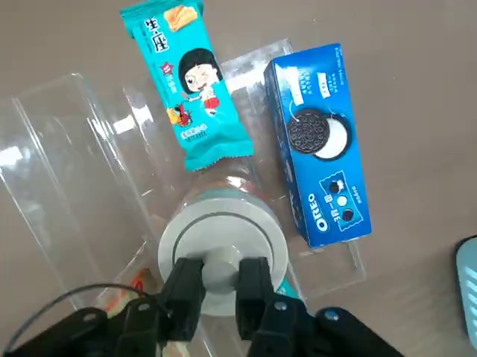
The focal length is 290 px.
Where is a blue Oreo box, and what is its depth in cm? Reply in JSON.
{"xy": [307, 89], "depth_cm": 24.6}
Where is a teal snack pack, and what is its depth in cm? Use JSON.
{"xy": [168, 29], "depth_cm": 19.5}
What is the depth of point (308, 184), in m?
0.26
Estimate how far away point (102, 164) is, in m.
0.33
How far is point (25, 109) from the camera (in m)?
0.31
